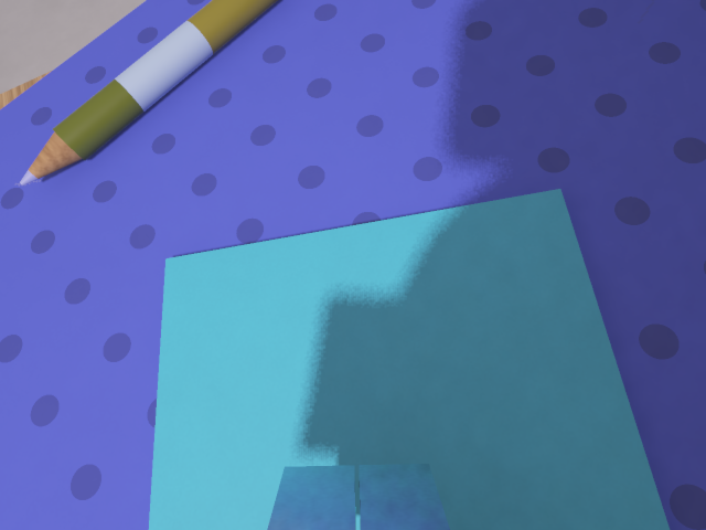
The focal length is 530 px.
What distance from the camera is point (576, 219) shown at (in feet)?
0.402

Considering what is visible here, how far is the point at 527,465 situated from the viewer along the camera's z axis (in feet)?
0.331

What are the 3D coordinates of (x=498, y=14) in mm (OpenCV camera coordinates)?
(42, -73, 153)

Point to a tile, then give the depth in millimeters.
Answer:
(399, 373), 113 millimeters

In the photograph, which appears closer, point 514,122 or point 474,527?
point 474,527

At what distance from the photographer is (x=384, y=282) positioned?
0.400 ft

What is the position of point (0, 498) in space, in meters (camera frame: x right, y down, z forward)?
(-0.080, 0.053, 0.120)

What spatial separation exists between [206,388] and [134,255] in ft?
0.149

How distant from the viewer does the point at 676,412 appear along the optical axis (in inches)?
4.03

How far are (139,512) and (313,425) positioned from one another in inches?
1.66

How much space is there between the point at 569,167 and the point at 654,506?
0.075 meters

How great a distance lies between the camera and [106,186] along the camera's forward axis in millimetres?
153

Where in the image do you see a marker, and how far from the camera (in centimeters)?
(143, 84), 15.4 centimeters

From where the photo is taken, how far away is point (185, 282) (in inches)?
5.19

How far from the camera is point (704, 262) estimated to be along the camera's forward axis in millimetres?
113

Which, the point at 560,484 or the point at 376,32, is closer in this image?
the point at 560,484

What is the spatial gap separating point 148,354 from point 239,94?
0.265ft

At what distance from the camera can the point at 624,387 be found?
0.106m

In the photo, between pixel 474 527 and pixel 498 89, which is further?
pixel 498 89
